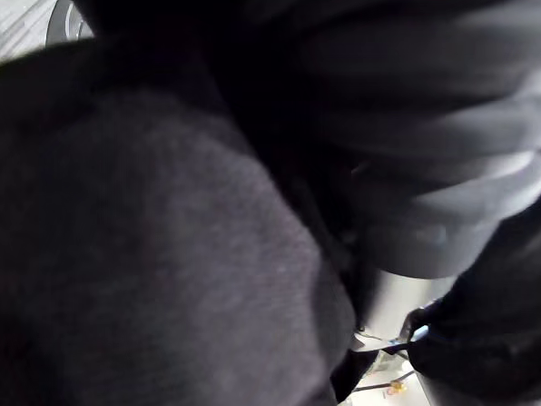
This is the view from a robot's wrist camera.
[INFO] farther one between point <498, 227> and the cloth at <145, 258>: point <498, 227>
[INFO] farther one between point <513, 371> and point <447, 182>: point <513, 371>
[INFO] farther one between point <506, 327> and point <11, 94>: point <506, 327>
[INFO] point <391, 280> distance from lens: 2.9 inches
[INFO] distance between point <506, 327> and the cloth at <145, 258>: 4.6 inches
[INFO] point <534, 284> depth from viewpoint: 3.3 inches
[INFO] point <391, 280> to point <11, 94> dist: 3.6 inches
